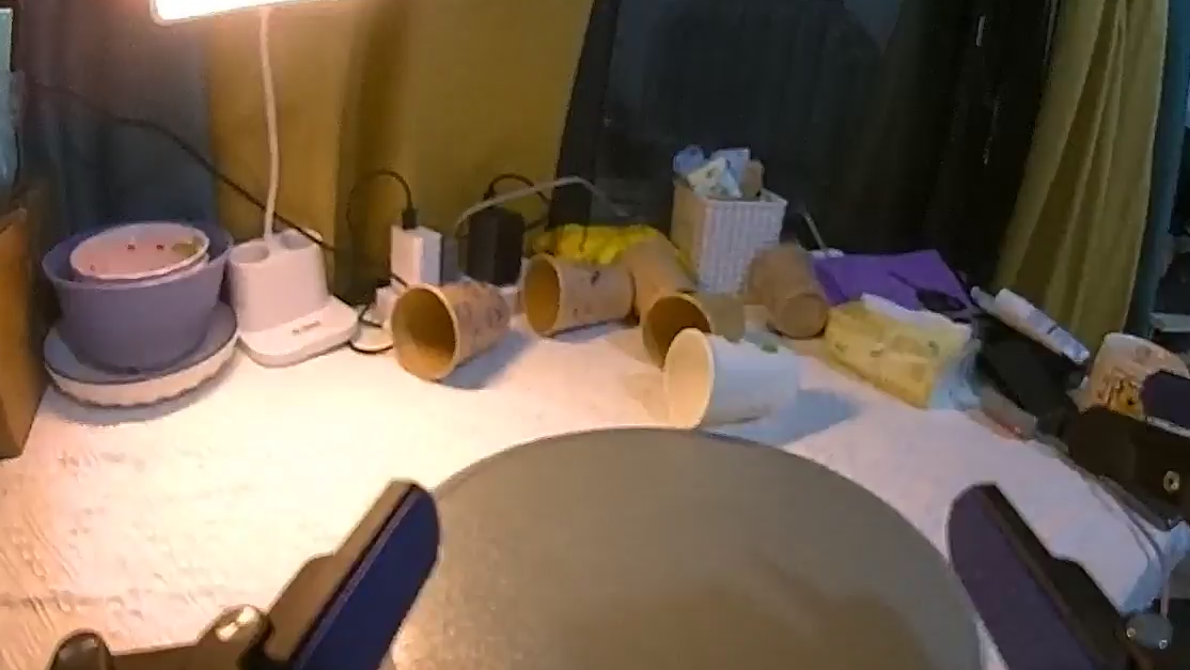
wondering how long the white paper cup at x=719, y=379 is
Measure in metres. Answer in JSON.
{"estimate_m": 0.101}

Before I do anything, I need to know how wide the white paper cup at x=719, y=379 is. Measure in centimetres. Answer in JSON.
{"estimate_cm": 5.9}

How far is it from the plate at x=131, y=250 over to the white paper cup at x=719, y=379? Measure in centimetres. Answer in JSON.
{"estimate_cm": 48.9}

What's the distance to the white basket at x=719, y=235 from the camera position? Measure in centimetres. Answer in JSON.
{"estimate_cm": 68.6}

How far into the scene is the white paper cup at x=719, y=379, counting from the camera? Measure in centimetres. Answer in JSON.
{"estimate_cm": 44.6}

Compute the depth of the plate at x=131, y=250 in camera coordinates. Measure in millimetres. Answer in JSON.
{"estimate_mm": 389}

